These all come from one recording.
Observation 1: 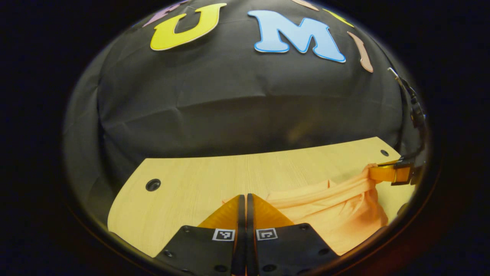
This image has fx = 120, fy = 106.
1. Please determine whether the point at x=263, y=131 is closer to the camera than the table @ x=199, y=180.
No.
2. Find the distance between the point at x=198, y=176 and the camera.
The camera is separated from the point at x=198, y=176 by 294 millimetres.
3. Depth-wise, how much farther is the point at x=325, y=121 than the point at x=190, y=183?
The extra depth of the point at x=325, y=121 over the point at x=190, y=183 is 84 millimetres.
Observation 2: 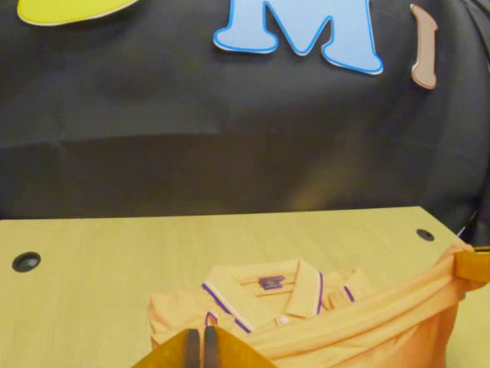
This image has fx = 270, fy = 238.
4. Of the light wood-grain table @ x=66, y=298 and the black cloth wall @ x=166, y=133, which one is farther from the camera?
Of the black cloth wall @ x=166, y=133 and the light wood-grain table @ x=66, y=298, the one with the larger depth is the black cloth wall.
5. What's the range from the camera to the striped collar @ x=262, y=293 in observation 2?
Measured from the camera, the striped collar @ x=262, y=293 in observation 2 is 338 millimetres away.
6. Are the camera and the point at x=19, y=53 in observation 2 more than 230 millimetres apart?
Yes.
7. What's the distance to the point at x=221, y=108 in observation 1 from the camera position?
The point at x=221, y=108 in observation 1 appears at a camera distance of 337 millimetres.
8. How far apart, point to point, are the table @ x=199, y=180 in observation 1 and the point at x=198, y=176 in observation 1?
Straight-line distance, the table @ x=199, y=180 in observation 1 to the point at x=198, y=176 in observation 1: 17 millimetres.
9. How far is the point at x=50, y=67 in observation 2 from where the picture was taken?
The point at x=50, y=67 in observation 2 is at a depth of 354 millimetres.
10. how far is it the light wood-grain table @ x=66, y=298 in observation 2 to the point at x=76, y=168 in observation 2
A string stretched from the light wood-grain table @ x=66, y=298 in observation 2 to the point at x=76, y=168 in observation 2 would measure 292 millimetres.
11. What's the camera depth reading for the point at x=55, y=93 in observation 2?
Relative to the camera, the point at x=55, y=93 in observation 2 sits at a depth of 379 millimetres.
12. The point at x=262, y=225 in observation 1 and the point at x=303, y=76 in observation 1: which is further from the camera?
Comparing the point at x=262, y=225 in observation 1 with the point at x=303, y=76 in observation 1, the object at greater depth is the point at x=303, y=76 in observation 1.
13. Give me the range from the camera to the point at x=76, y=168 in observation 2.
The z-distance from the camera to the point at x=76, y=168 in observation 2 is 444 millimetres.
